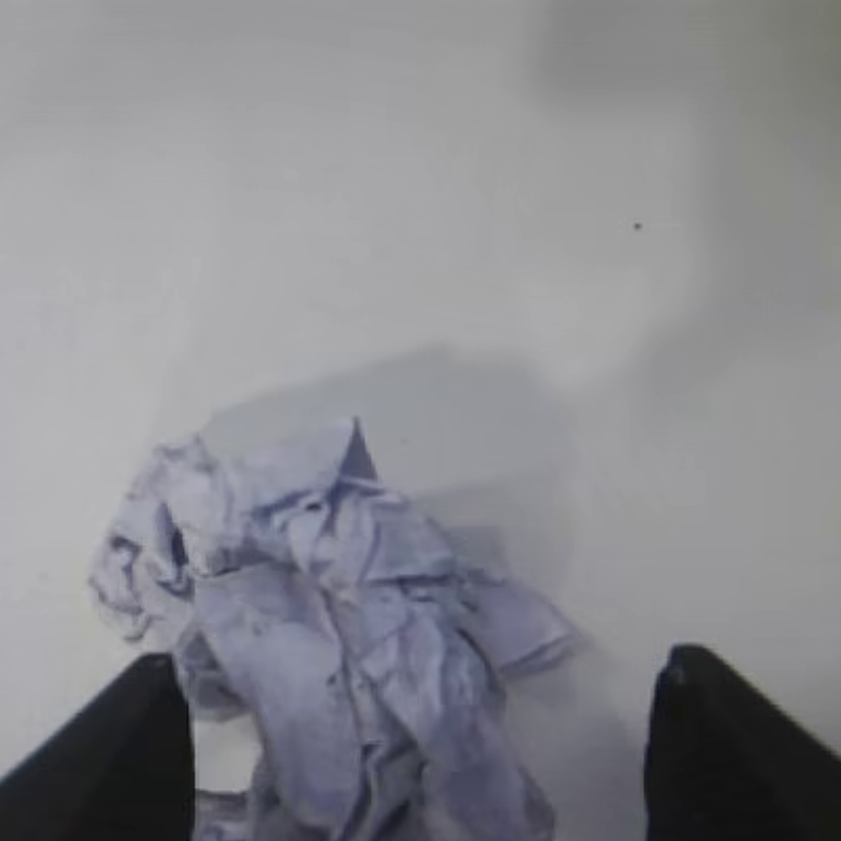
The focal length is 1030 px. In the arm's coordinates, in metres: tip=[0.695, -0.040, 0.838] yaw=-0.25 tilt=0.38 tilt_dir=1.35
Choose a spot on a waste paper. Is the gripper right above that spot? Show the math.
Waste paper: at (338, 703)
Where the gripper would land: (411, 679)
Error right in the picture ≈ -0.009 m
Error up in the picture ≈ -0.002 m
Picture right, in the arm's axes = (cos(yaw), sin(yaw)) = (cos(-0.25), sin(-0.25)) = (0.969, -0.247)
Picture up, in the arm's axes = (-sin(yaw), cos(yaw)) = (0.247, 0.969)
Move = error right * picture right + error up * picture up = -0.009 * (0.969, -0.247) + (-0.002) * (0.247, 0.969) = (-0.009, 0.000) m
Goal = tip + move = (0.695, -0.040) + (-0.009, 0.000) = (0.686, -0.040) m
Distance to move = sqrt((-0.009)^2 + 0.000^2) = 0.009 m
Lined up (within 0.02 m)? 0.009 < 0.02, so yes
